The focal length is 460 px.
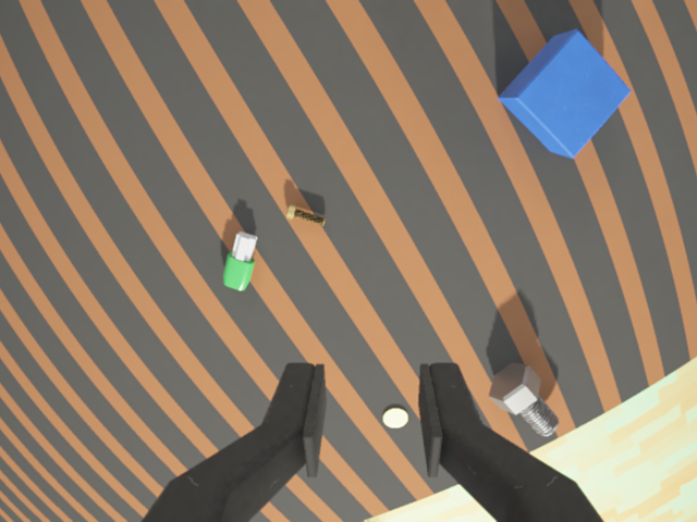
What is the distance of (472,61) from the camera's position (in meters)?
0.247

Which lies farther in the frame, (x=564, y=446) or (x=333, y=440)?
(x=564, y=446)

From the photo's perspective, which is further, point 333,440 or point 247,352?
point 333,440

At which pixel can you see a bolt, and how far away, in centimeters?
(303, 215), 27.6 centimeters

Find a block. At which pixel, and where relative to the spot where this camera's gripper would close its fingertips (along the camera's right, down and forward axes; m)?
(565,94), offset (0.107, -0.125, 0.083)

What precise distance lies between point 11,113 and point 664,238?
48.1 cm

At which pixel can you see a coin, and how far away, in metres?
(395, 417), 0.329 metres

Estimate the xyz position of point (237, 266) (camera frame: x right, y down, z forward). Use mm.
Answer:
(-69, 4, 284)

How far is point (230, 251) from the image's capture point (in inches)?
11.57

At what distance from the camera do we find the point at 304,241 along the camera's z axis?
289 millimetres

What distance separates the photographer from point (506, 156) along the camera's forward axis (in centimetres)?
26.5

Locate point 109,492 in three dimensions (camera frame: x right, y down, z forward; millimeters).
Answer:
(-244, 231, 386)

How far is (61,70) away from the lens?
0.256 metres

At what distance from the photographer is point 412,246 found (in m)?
0.287

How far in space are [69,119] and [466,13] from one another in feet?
0.870

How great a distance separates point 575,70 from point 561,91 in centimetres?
1.5

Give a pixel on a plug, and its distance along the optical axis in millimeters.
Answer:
(240, 262), 283 millimeters

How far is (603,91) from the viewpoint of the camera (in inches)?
8.42

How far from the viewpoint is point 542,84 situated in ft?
0.707

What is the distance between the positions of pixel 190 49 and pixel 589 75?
231 millimetres
